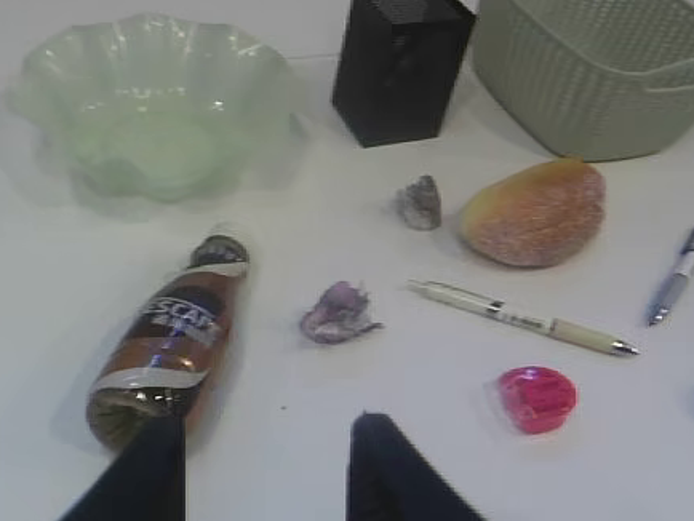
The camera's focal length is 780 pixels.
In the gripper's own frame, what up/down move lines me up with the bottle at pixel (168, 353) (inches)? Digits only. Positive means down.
4.5

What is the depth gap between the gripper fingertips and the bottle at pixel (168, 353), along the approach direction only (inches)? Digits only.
10.2

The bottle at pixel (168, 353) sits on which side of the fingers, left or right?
left

